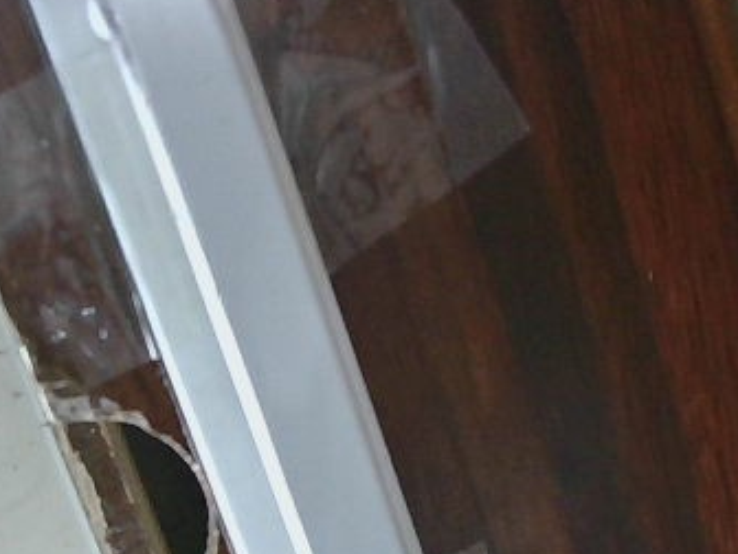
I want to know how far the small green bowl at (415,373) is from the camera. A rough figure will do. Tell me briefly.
This photo doesn't show any small green bowl.
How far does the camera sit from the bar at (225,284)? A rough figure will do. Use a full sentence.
The photo places the bar at (225,284) at a depth of 13 cm.
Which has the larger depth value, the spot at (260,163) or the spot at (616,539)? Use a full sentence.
Of the spot at (260,163) and the spot at (616,539), the one sitting further away is the spot at (616,539).
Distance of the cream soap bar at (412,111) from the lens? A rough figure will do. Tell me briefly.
I don't see a cream soap bar.
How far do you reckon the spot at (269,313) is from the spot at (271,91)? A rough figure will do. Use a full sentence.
From the spot at (269,313) to the spot at (271,91) it is 12 cm.
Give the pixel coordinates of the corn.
I can't find the corn in this picture.
